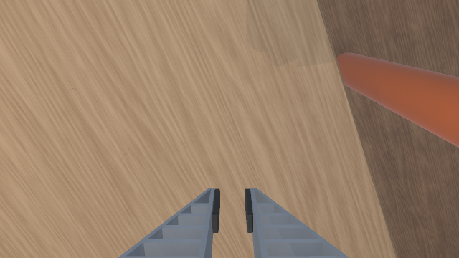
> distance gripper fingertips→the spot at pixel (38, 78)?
24.2 cm away.
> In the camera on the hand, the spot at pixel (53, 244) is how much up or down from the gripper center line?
Nudge it 16.2 cm down.
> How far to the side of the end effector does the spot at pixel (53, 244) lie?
Probably 20.4 cm left.
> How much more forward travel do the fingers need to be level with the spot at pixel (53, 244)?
About 16.1 cm.
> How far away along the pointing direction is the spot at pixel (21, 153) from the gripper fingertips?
Around 16.0 cm to go.
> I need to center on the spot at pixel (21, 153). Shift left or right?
Confirmed: left.
